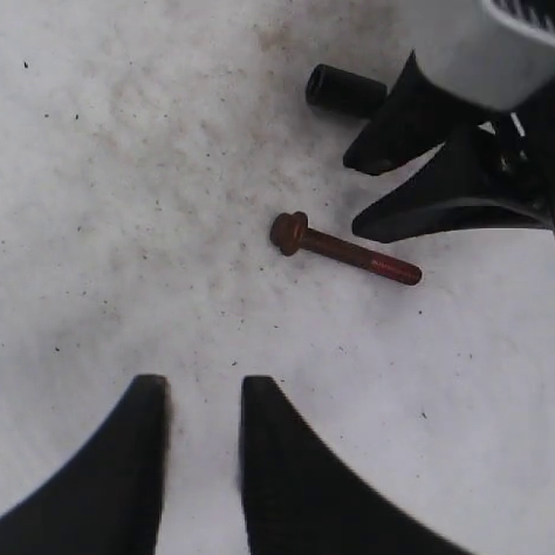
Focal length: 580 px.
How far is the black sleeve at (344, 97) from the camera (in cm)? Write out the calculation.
Physical size ≈ 1.9 cm
Edge pixels: (339, 114), (352, 73)
Size in the image = √((352 - 339)² + (114 - 73)²) = 43 px
Depth = focal length · physical size / size in the image = 580 · 1.9 / 43 = 25.6 cm
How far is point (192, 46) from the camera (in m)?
0.27
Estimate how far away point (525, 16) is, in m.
0.13
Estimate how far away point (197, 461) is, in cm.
23.2
